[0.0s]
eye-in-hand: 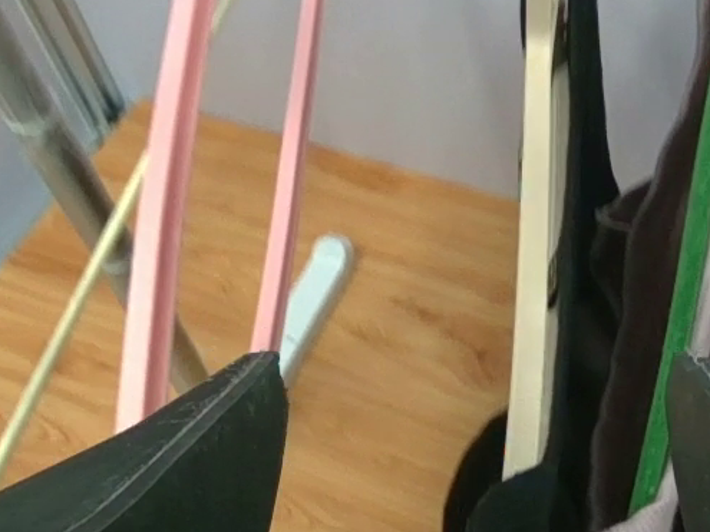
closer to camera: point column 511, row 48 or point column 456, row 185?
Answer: Point column 511, row 48
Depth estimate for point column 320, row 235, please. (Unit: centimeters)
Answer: 80.5 centimetres
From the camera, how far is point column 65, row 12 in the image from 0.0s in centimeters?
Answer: 87.6 centimetres
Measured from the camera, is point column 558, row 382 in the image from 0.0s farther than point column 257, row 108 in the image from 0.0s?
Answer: No
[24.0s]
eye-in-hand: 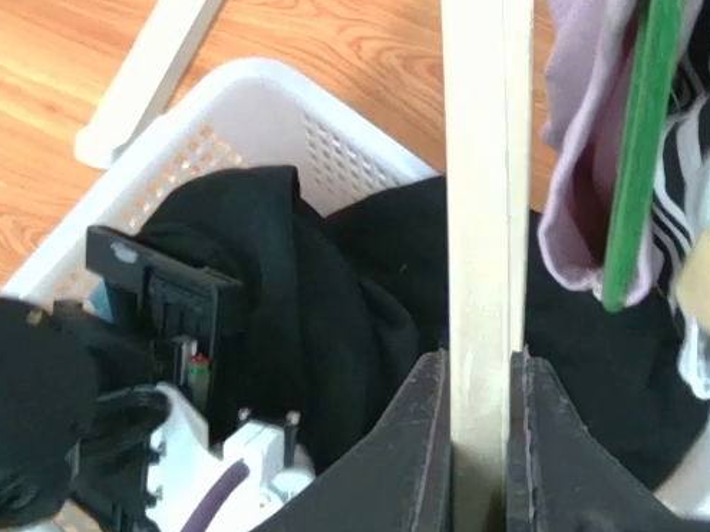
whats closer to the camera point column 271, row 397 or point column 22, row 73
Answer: Point column 271, row 397
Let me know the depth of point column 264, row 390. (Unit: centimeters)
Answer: 40.0 centimetres
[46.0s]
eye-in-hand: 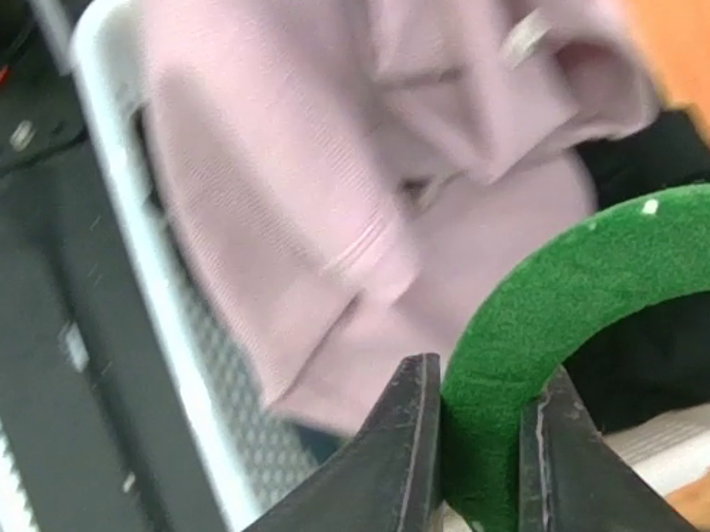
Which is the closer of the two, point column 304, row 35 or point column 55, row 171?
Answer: Point column 304, row 35
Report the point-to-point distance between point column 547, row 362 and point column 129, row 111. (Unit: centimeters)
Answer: 41.6 centimetres
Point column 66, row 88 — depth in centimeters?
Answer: 60.0 centimetres
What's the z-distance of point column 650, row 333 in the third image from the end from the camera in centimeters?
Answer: 21.6 centimetres
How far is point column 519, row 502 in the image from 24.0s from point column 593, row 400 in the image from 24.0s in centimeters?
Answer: 39.3 centimetres
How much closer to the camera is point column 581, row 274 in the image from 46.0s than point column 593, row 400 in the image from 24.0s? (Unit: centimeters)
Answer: 35.2 centimetres
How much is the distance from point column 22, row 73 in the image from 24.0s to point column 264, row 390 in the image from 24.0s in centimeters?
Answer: 37.0 centimetres
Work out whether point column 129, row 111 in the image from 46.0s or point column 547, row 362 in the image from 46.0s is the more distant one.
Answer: Point column 129, row 111 in the image from 46.0s
